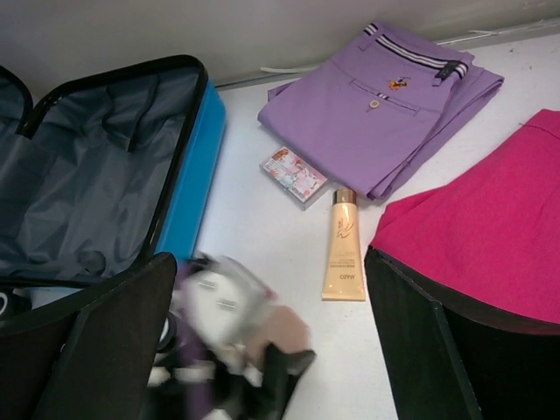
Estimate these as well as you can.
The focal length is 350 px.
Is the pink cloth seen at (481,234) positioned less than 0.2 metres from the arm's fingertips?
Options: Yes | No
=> No
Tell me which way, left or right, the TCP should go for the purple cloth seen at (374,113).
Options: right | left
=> right
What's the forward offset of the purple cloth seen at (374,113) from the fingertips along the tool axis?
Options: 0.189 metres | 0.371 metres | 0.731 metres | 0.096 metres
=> 0.371 metres
